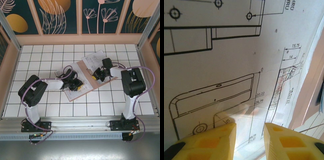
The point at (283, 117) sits 0.138 m from the camera.
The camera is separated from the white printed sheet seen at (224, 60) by 0.062 m.
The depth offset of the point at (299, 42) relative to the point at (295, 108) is -0.056 m.
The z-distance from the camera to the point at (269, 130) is 0.077 m.
